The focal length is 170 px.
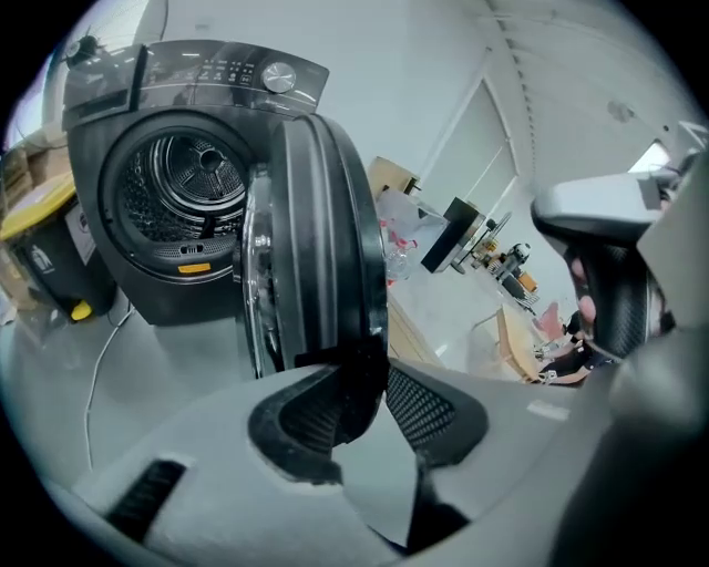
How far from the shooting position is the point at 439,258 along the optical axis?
216.5cm

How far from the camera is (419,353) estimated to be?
107.8cm

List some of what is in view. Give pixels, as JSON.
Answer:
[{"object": "door", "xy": [317, 223]}, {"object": "drum", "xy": [183, 184]}]

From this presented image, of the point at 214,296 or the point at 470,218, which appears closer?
the point at 214,296

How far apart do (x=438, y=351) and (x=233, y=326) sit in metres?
1.440

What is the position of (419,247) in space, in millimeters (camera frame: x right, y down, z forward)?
(559, -316, 1478)

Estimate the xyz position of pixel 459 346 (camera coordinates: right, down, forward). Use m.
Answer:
(0.982, 0.632, 1.435)

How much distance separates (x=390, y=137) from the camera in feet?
3.564

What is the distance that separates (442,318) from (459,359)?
458 millimetres

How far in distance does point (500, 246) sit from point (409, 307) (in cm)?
423.4

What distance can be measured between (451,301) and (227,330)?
2204mm

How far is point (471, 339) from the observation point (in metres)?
1.584

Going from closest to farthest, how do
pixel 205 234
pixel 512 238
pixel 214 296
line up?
1. pixel 214 296
2. pixel 205 234
3. pixel 512 238

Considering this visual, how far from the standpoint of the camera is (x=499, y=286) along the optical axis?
3.468 meters

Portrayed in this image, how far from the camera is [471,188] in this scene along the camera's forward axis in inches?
95.29

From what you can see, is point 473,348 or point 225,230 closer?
point 225,230

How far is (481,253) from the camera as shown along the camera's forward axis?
404.2 centimetres

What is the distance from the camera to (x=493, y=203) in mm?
3269
